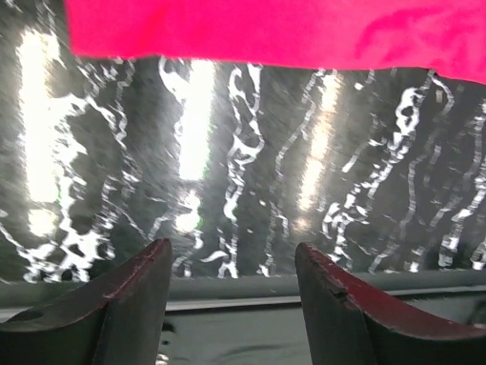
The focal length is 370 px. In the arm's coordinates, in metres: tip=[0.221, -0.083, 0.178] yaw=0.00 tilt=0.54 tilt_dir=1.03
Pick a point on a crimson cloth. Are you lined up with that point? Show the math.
Crimson cloth: at (462, 23)
Spot straight below the gripper: (173, 143)
Gap right in the picture ≈ 0.247 m
Gap up in the picture ≈ 0.095 m
Picture right, in the arm's axes = (cos(yaw), sin(yaw)) = (cos(0.00), sin(0.00)) = (1.000, 0.000)
Picture up, in the arm's axes = (-sin(yaw), cos(yaw)) = (0.000, 1.000)
Move = gap right × picture right + gap up × picture up = 0.247 × (1.000, 0.000) + 0.095 × (0.000, 1.000) = (0.247, 0.095) m
Goal = tip + move = (0.221, -0.083) + (0.247, 0.095) = (0.468, 0.012) m
Distance to move = √(0.247² + 0.095²) = 0.265 m
Lined up (within 0.02 m)? 0.265 ≥ 0.02, so no
